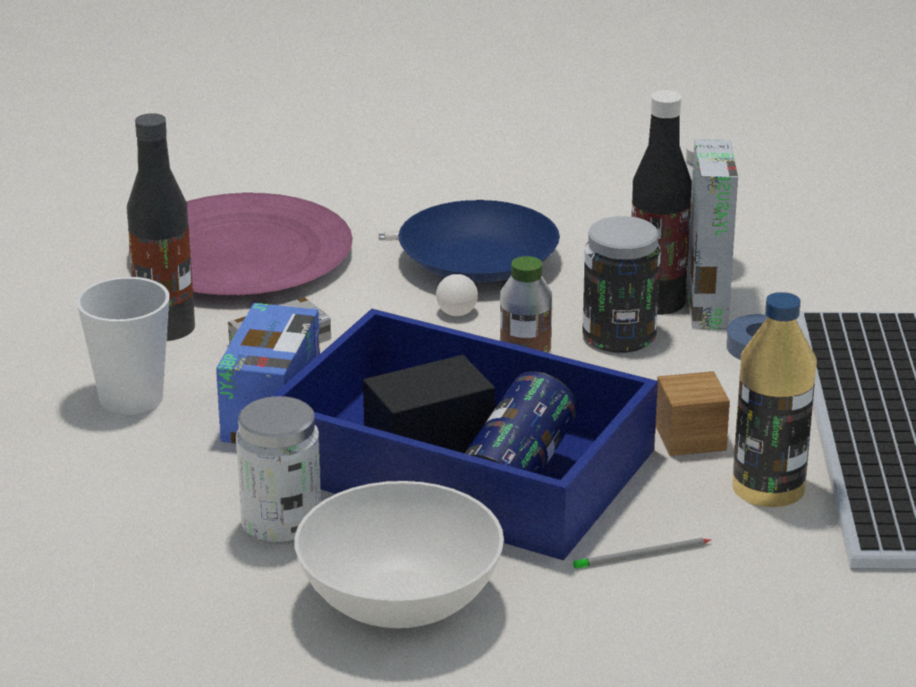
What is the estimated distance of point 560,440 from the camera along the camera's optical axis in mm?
2045

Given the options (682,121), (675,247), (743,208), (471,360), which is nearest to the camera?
(471,360)

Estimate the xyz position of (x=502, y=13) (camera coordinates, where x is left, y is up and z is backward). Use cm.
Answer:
(-6.0, 44.4, -306.5)

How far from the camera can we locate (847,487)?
6.670 ft

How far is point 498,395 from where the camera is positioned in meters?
2.16

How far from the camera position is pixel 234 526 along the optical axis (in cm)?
200.9

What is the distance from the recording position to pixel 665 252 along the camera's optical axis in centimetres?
230.6

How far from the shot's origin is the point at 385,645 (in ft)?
6.10

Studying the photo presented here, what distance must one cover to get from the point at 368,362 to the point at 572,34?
3.074 feet

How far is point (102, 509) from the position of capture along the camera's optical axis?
6.669ft

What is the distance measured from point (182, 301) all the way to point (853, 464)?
0.69 metres

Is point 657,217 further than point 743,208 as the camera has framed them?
No

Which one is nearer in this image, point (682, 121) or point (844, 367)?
point (844, 367)

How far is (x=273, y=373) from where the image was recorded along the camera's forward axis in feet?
6.83

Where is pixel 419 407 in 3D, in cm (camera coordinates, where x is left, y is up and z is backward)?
(3.4, -5.7, -202.6)

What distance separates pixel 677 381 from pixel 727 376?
0.13m

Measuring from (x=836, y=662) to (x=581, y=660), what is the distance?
8.11 inches
